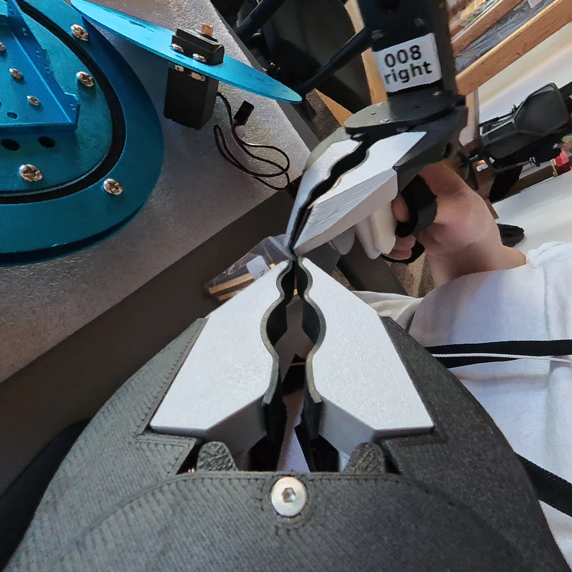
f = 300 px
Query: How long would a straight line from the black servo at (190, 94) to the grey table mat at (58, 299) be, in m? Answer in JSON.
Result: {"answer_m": 0.119}
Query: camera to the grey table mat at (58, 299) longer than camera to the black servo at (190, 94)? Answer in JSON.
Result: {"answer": false}
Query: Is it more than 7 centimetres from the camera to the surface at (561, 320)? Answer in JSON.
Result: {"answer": true}
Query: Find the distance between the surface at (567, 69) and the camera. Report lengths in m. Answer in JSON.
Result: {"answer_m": 4.159}
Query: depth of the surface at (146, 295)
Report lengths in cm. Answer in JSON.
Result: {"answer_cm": 14.7}
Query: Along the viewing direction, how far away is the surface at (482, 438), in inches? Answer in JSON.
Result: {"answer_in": 2.4}
